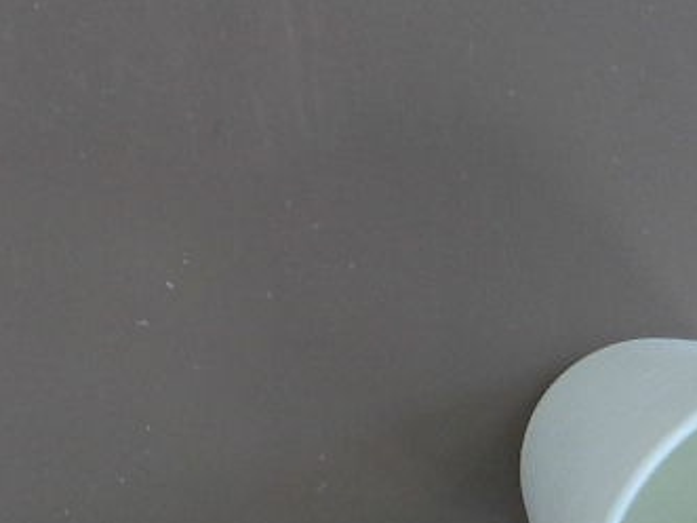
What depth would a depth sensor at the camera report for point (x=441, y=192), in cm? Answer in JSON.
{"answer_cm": 21.7}
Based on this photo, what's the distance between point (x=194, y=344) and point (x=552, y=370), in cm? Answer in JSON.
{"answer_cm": 8.0}
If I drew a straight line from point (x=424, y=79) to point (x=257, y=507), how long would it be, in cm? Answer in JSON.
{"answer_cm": 10.2}
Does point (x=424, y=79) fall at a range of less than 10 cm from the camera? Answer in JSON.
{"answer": false}
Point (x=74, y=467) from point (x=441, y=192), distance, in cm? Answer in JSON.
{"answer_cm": 10.2}
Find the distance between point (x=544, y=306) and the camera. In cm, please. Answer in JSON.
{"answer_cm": 22.1}
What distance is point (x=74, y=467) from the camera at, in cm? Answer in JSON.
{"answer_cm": 21.8}
